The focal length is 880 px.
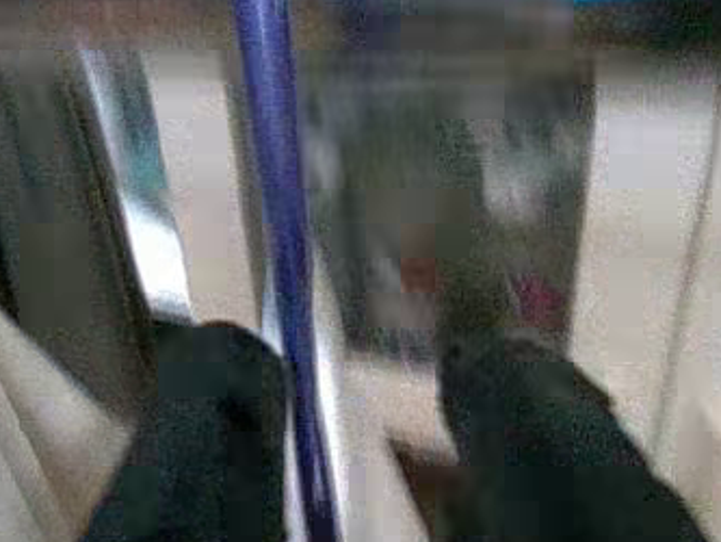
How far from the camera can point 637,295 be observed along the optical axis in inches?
22.27

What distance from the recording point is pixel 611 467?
2.80 inches

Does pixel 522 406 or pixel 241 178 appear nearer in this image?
pixel 522 406

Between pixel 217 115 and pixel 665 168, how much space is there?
1.002ft

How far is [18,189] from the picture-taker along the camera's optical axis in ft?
3.605

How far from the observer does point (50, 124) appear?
3.357 ft

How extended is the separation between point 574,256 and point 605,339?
0.191ft

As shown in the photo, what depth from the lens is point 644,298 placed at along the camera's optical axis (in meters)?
0.565

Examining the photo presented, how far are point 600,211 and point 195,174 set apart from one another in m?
0.299

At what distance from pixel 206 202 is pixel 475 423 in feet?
2.021

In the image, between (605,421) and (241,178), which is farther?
(241,178)

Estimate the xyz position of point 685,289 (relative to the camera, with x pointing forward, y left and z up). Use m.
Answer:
(0.550, -0.197, -0.011)

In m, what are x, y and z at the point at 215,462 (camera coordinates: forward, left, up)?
(0.070, 0.012, -0.015)

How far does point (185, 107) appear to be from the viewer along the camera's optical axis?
2.065 ft

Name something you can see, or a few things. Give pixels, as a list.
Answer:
- purple hook wire [291, 282]

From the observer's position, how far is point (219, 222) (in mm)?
691

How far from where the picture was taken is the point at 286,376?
0.091 metres
